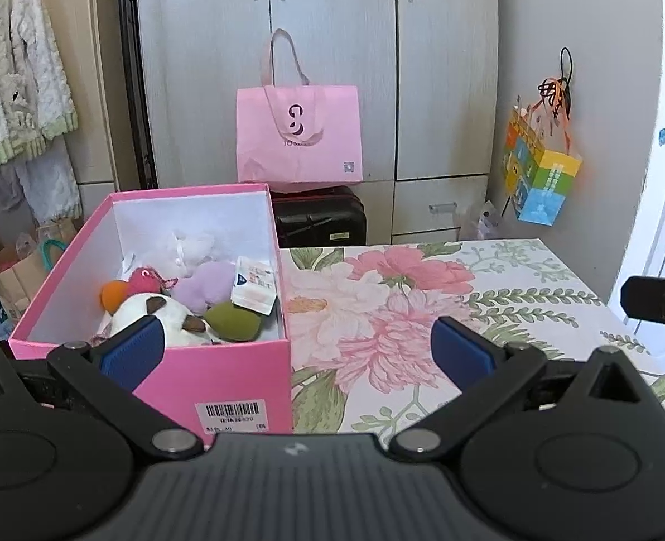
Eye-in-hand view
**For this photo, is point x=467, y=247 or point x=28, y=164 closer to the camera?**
Point x=467, y=247

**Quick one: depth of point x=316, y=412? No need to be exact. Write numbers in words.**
Three hundred thirty-nine millimetres

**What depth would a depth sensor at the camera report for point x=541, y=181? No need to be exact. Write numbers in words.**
Eight hundred fifty-seven millimetres

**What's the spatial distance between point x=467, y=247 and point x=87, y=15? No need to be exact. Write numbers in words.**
One thousand one hundred sixty millimetres

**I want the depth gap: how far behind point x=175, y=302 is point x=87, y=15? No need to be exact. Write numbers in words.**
Five hundred fifty-five millimetres

